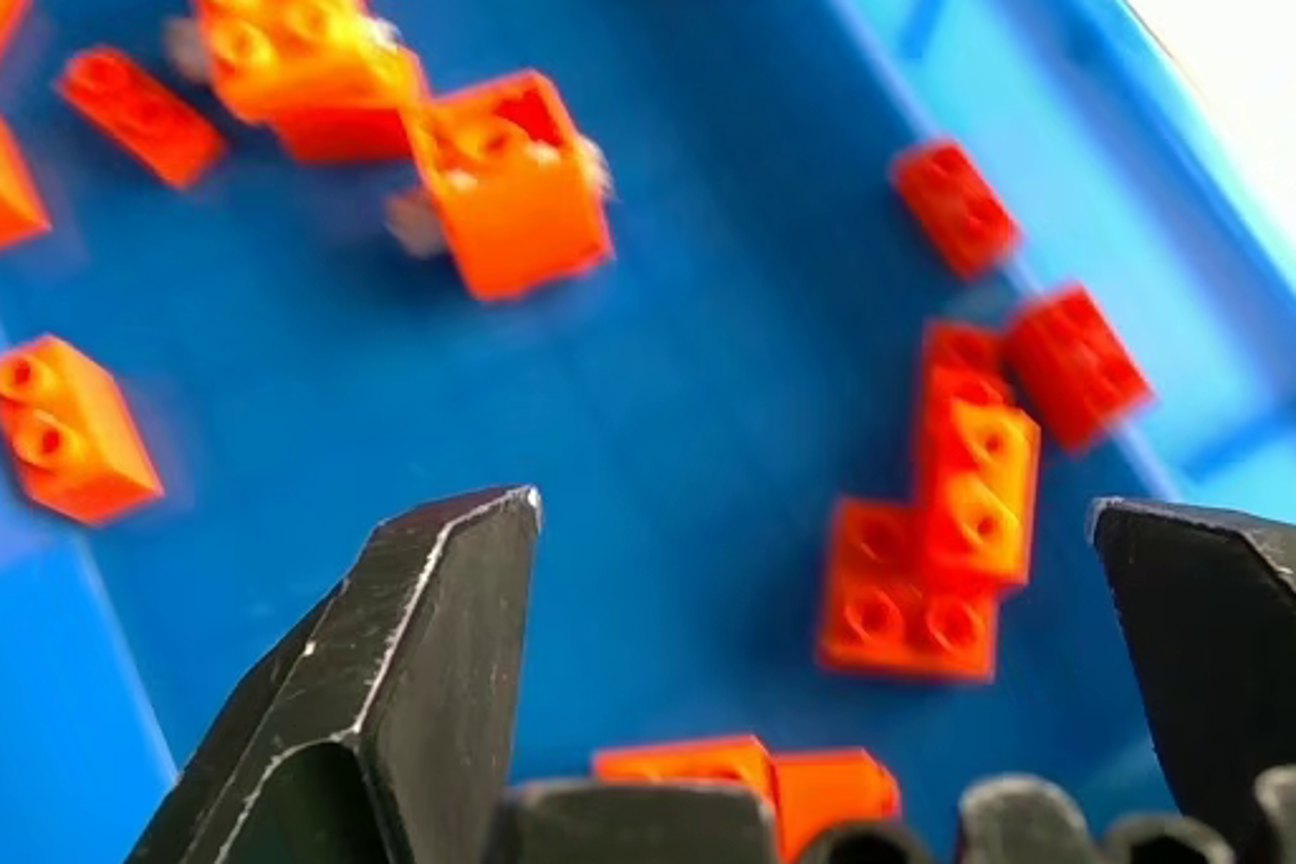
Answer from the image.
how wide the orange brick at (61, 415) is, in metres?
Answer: Roughly 0.023 metres.
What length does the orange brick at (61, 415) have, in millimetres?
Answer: Roughly 35 millimetres.
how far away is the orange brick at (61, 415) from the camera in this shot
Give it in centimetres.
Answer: Roughly 18.2 centimetres.
